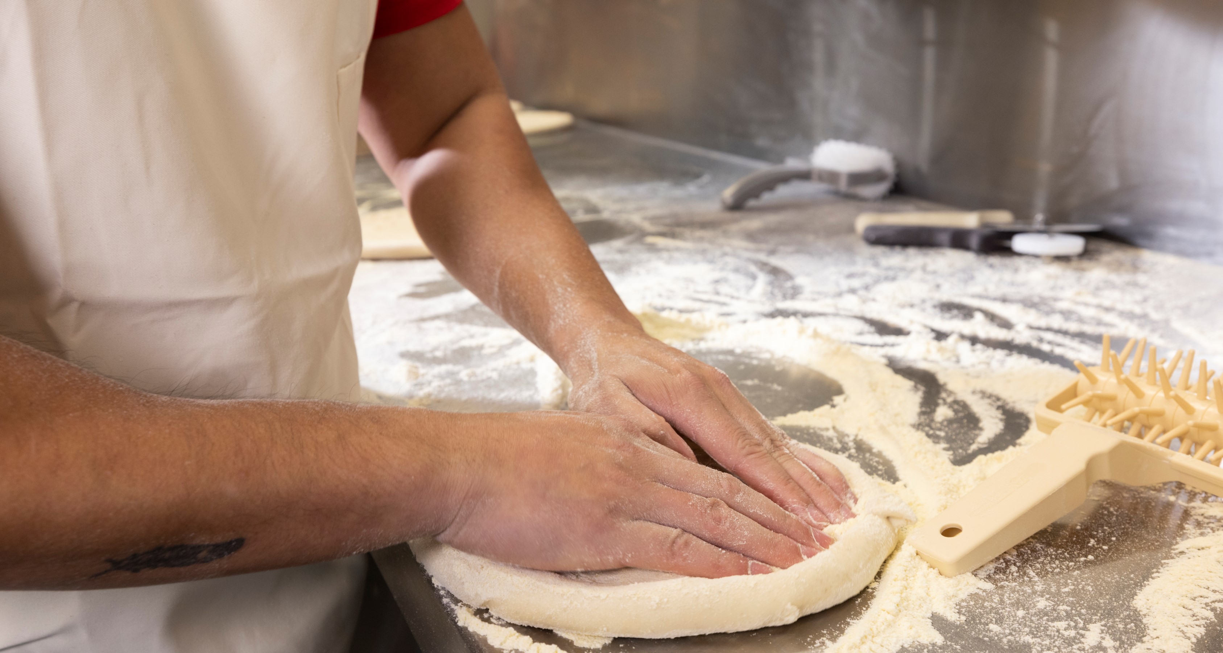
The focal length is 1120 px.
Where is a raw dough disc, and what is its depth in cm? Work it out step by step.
Pixel: (672, 591)
Opposite edges: (437, 583), (884, 558)
Size in the image = sqrt((884 - 437)^2 + (583 - 558)^2) = 448 px
Real size: about 20.8 cm
Depth = focal length * real size / size in the image = 1120 * 20.8 / 448 = 52.0 cm
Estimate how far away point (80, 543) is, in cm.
45.3
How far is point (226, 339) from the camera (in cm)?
55.1
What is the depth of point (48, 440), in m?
0.45
